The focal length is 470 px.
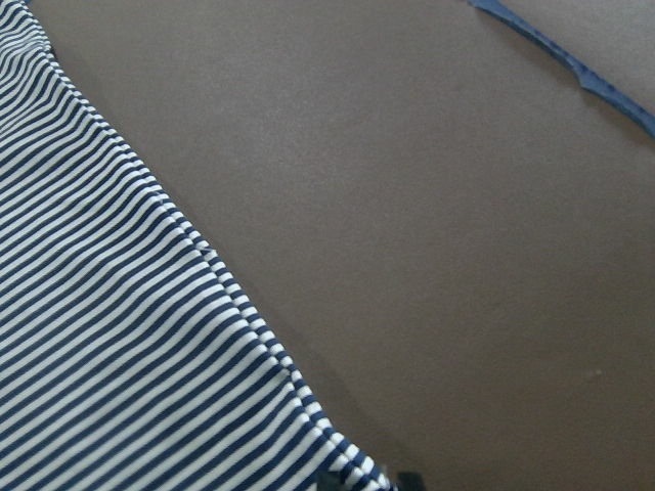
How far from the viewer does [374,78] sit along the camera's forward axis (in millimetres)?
223

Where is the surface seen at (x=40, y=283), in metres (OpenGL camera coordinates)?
(-0.125, -0.017, -0.204)

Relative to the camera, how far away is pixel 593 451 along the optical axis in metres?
0.155

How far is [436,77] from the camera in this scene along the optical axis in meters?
0.218

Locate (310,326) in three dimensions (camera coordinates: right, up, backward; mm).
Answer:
(-7, -32, -184)

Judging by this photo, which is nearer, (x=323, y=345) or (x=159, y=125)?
(x=323, y=345)

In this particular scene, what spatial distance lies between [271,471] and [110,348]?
0.082m

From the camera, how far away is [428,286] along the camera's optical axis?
183mm

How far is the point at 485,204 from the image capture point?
192 millimetres

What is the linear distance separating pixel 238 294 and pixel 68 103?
5.48 inches

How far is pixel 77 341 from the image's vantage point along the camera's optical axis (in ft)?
0.631

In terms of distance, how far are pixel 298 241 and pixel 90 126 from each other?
12.2 cm

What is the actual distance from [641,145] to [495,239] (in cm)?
7.2

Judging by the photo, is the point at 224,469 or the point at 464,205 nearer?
the point at 224,469

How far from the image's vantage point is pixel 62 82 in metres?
0.239

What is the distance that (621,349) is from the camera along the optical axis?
16.5cm

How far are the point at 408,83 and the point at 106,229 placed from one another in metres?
0.151

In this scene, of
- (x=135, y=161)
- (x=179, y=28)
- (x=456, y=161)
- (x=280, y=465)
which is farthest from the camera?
(x=179, y=28)

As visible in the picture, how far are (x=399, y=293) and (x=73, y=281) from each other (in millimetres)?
138

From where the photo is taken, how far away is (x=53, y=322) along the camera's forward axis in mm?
196

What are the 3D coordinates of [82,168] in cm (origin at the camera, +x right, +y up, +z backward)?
(-11.7, 3.6, -22.4)

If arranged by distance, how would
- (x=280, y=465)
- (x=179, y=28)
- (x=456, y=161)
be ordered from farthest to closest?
1. (x=179, y=28)
2. (x=456, y=161)
3. (x=280, y=465)
